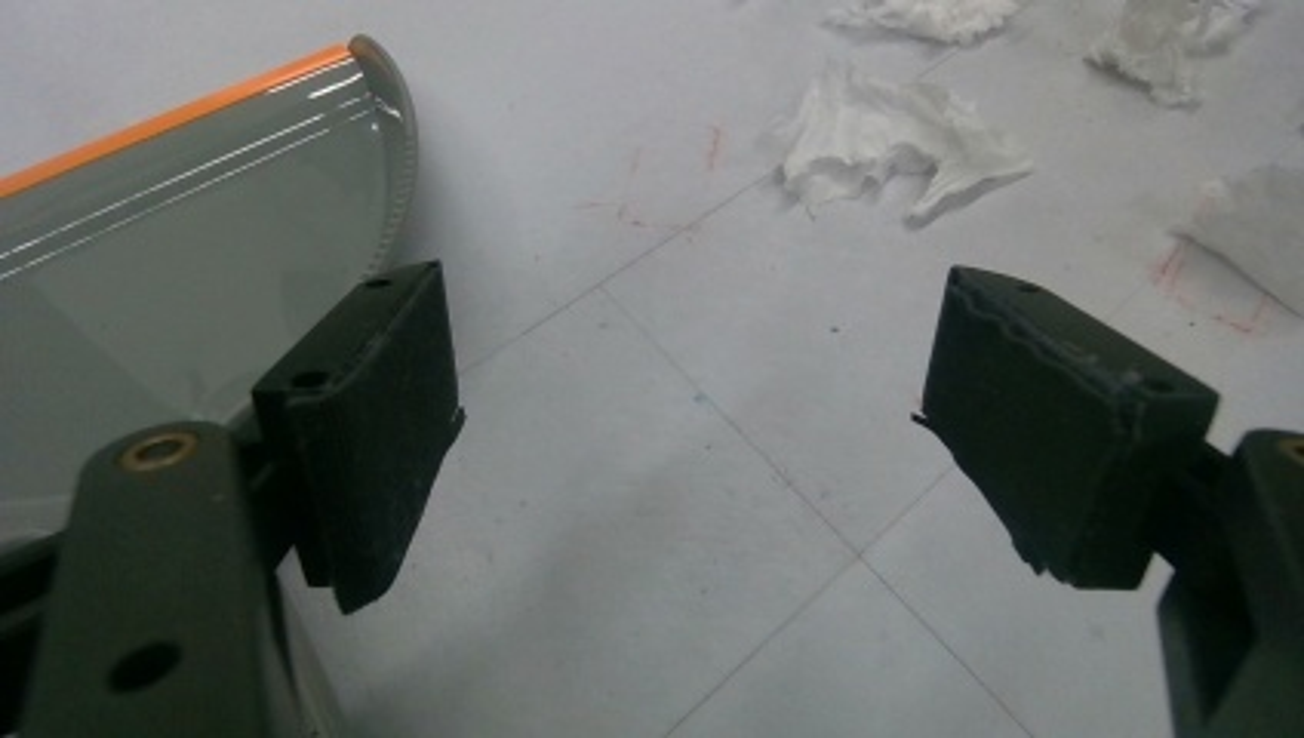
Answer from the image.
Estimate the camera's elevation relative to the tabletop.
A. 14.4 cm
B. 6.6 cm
A.

